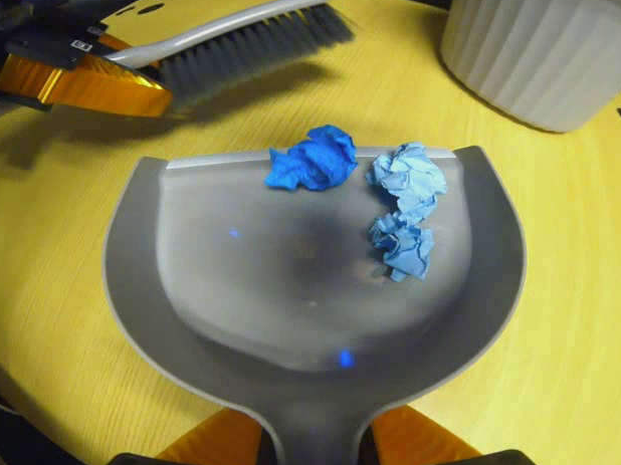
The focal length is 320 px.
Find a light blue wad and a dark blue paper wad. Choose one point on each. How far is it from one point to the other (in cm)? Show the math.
Light blue wad: pixel (405, 207), depth: about 16.9 cm
Dark blue paper wad: pixel (313, 162), depth: about 17.4 cm
Gap across the image: about 5.9 cm
Depth gap = 17.4 - 16.9 = 0.5 cm
Distance = sqrt(gap across the image^2 + depth gap^2) = sqrt(5.9^2 + 0.5^2) = 5.9 cm
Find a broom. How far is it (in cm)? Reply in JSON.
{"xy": [239, 45], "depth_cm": 16.3}
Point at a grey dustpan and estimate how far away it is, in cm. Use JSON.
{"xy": [269, 283], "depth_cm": 17.0}
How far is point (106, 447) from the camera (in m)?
0.15
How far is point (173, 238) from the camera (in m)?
0.18
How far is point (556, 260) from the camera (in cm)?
19.7
